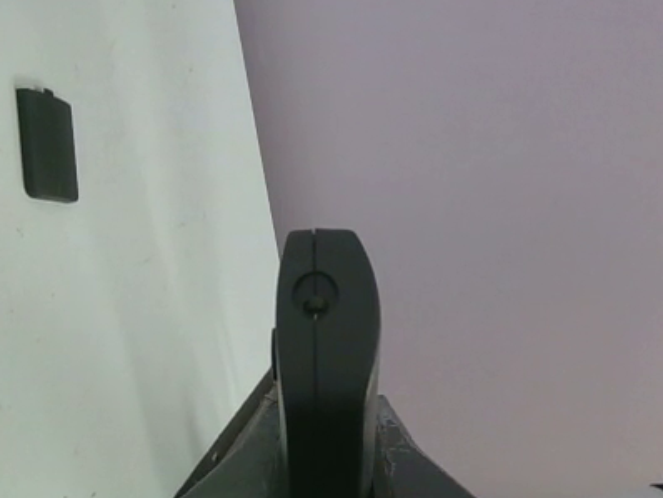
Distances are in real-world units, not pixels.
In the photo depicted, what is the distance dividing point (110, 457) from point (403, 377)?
0.47 m

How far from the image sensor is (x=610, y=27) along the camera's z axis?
0.65 m

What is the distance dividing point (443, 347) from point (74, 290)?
0.50 meters

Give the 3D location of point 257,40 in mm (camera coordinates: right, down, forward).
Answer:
(-80, -224, 728)

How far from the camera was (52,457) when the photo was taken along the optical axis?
0.34 m

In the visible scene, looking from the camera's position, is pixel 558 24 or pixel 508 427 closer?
pixel 558 24

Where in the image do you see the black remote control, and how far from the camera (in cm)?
[329,302], 8.9 cm

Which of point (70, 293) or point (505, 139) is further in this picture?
point (505, 139)

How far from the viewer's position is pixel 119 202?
0.42 meters

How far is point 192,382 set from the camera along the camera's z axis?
498mm

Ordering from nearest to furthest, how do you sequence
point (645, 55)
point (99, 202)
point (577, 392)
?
point (99, 202), point (645, 55), point (577, 392)

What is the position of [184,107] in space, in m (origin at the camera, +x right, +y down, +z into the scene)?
(-0.118, -0.112, 0.533)

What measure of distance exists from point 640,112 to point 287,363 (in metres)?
0.67

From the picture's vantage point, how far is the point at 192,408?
1.620 feet

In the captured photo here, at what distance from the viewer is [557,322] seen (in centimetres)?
73.4

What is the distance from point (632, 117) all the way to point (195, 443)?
525mm

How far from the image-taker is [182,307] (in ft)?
1.62

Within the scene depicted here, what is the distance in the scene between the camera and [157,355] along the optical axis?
1.482ft

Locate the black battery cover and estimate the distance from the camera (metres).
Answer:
(47, 144), 0.356 metres
